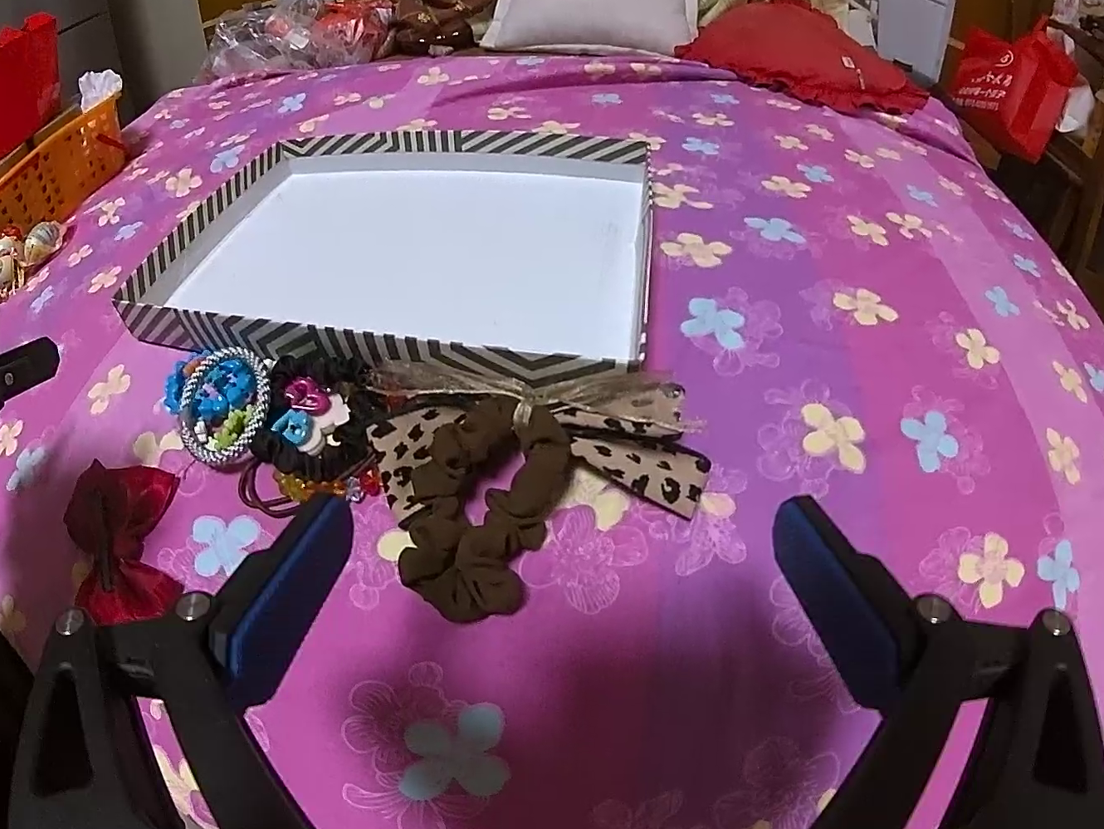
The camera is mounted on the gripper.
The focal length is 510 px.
[request] Someone wants to drag the striped box @ x=183, y=328 to the black scrunchie @ x=349, y=377. Do they drag it right or left in the picture?
[reply] right
[request] Please state how far the brown scrunchie @ x=459, y=561 has to travel left/right, up/down and forward/back, in directions relative to the camera, to get to the striped box @ x=183, y=328. (in inches)
[reply] left by 7.1 inches, up by 3.3 inches, forward by 2.9 inches
[request] To put the brown scrunchie @ x=459, y=561 at the black scrunchie @ x=349, y=377, which way in the frame must it move? Answer with up or down.
[reply] up
[request] With fingers that open to 4 inches, is the brown scrunchie @ x=459, y=561 too wide for the gripper to close around it?
[reply] no
